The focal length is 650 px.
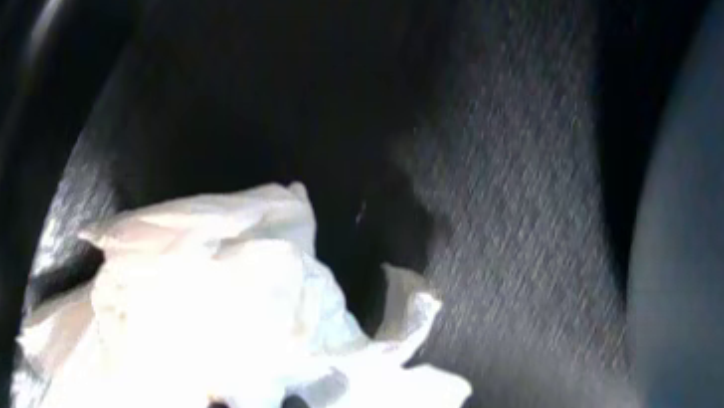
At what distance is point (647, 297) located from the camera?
96 mm

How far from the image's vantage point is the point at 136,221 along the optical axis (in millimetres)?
87

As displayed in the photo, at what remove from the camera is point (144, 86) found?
0.086 meters

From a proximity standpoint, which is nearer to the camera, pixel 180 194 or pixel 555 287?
pixel 180 194

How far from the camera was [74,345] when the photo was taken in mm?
89

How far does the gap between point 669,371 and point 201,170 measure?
0.067 meters

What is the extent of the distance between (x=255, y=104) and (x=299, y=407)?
4.3cm

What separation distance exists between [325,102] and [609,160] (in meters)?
0.048

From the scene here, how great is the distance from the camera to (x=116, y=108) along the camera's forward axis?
0.282ft

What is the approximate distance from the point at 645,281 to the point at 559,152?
0.023m

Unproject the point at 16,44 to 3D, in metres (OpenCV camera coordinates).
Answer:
(-0.045, -0.021, 0.079)

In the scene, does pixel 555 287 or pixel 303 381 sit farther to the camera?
pixel 555 287

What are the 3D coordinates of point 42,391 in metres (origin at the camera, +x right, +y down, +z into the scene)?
(-0.050, 0.030, 0.095)

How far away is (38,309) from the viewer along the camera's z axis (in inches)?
3.73

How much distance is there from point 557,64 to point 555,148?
13mm

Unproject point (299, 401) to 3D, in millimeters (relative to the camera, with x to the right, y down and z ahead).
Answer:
(-9, 27, 88)

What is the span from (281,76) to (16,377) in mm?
64

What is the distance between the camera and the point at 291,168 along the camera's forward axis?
0.098m

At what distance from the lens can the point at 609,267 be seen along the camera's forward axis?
0.120 meters

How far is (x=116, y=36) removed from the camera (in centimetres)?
8.2
